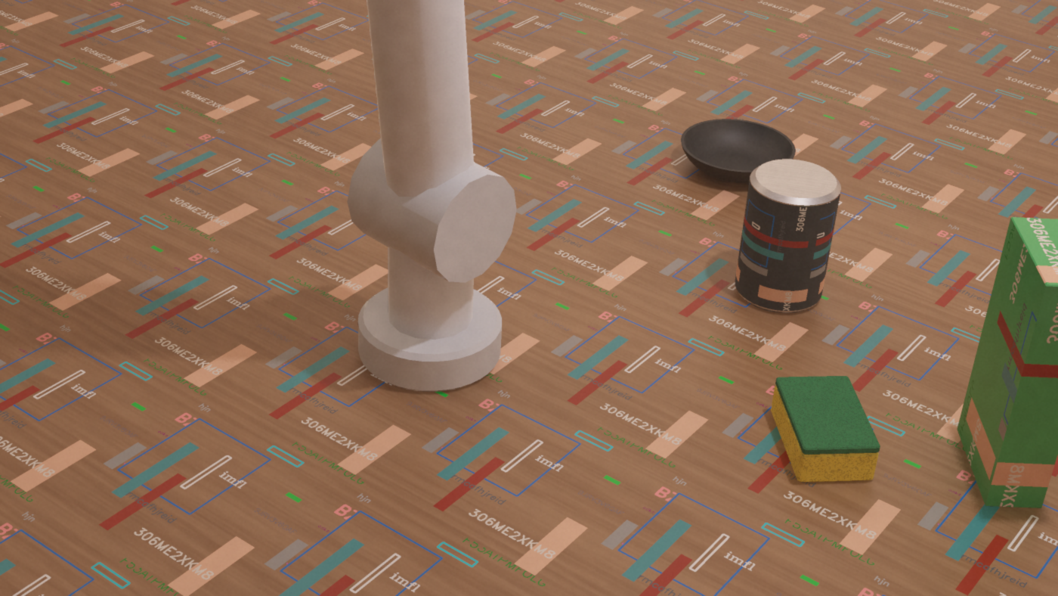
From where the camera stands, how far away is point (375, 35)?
1029 mm

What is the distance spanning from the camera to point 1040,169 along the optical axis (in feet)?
4.993

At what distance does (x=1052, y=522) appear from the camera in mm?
1073

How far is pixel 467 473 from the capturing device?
108.7 cm

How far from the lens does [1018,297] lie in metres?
1.033

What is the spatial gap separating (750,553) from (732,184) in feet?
1.700

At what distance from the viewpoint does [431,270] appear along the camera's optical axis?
1.116 meters

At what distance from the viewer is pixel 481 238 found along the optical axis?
1119mm

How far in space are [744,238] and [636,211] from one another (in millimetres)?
164

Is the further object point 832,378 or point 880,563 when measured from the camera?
point 832,378

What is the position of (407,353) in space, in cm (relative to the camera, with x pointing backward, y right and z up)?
(-114.7, -9.1, -4.2)

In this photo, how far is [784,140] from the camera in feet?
4.898

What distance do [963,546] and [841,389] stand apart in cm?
15.1

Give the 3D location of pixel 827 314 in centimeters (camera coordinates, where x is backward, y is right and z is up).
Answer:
(-128.2, 25.0, -1.4)

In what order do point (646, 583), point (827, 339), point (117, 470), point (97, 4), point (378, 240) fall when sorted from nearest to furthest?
point (646, 583), point (117, 470), point (378, 240), point (827, 339), point (97, 4)

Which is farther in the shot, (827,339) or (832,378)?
(827,339)

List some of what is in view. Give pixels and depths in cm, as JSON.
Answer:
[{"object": "box", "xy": [1016, 373], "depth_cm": 103.0}, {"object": "bowl", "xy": [734, 147], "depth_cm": 151.5}]

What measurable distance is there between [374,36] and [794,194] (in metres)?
0.382
